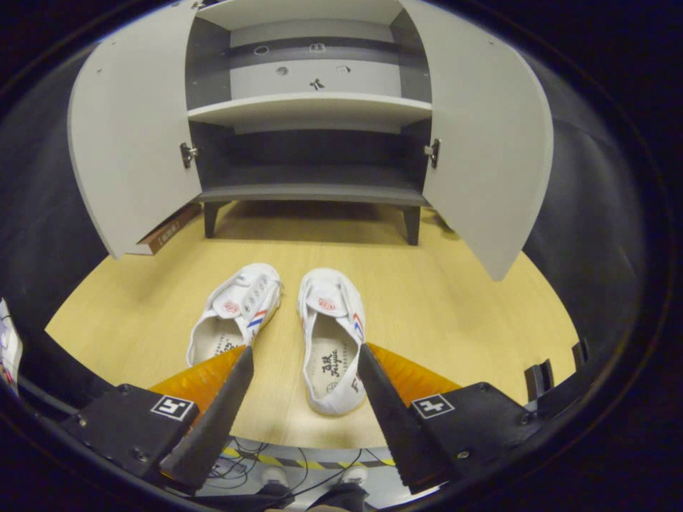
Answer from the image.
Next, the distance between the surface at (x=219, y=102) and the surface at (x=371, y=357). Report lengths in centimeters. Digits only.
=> 63.2
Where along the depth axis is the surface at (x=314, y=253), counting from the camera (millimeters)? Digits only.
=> 420
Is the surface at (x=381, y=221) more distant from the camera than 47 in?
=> no
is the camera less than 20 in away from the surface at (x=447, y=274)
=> yes
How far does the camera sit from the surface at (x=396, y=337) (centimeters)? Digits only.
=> 28.0
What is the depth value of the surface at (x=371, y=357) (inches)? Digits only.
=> 5.0
